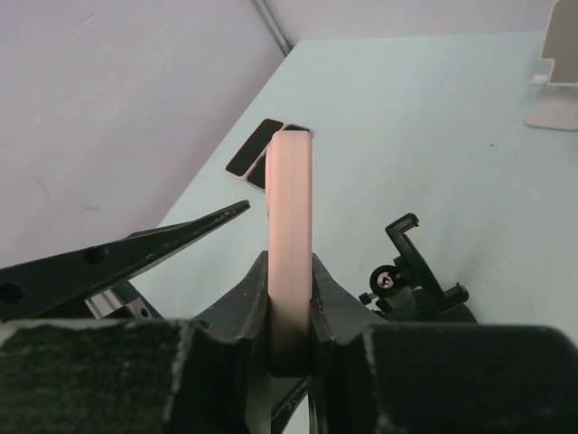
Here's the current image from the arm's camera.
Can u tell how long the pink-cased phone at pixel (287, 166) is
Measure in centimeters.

Roughly 6.8 cm

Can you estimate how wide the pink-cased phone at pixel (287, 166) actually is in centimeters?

Roughly 1.2 cm

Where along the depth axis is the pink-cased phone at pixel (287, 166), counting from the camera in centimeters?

Roughly 9.9 cm

